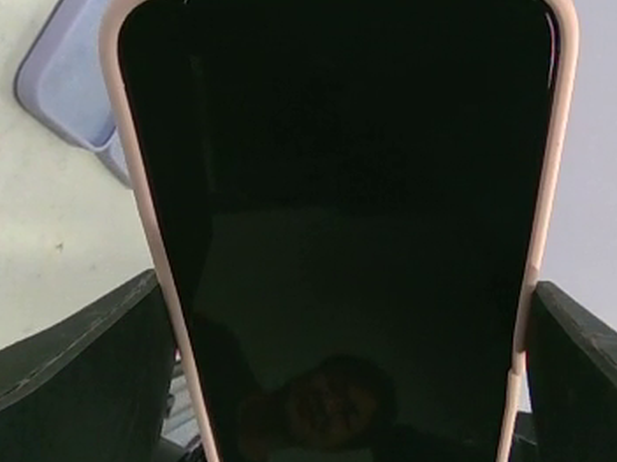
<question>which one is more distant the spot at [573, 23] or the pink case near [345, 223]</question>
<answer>The pink case near [345, 223].</answer>
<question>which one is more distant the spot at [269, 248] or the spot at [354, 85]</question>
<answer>The spot at [269, 248].</answer>
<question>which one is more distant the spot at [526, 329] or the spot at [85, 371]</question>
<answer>The spot at [526, 329].</answer>
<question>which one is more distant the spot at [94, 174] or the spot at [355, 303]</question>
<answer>The spot at [94, 174].</answer>
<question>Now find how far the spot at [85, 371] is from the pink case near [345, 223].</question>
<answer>Roughly 5.2 cm.</answer>
